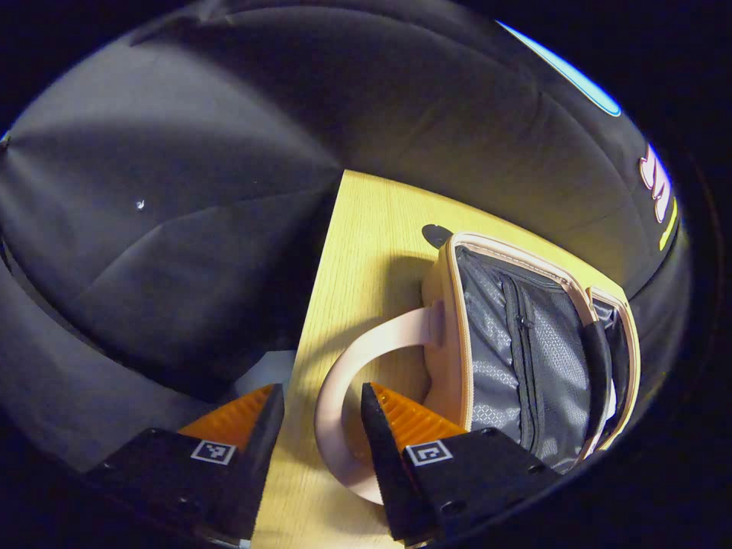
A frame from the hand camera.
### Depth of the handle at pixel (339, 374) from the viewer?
about 13.0cm

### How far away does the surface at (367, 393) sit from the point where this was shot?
about 12.5cm

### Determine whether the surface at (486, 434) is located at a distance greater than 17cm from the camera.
nope

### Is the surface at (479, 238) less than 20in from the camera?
yep

